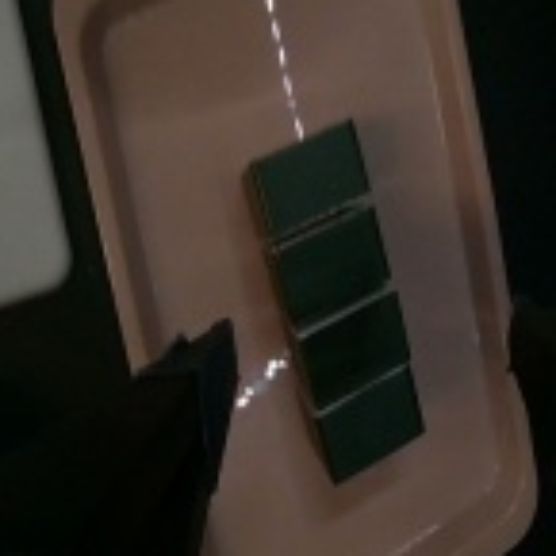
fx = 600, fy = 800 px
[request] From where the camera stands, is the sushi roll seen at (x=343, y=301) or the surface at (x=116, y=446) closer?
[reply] surface at (x=116, y=446)
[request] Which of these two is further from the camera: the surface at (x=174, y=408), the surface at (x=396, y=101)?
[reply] surface at (x=396, y=101)
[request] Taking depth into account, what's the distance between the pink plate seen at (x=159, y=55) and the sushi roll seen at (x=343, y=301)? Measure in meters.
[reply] 0.095
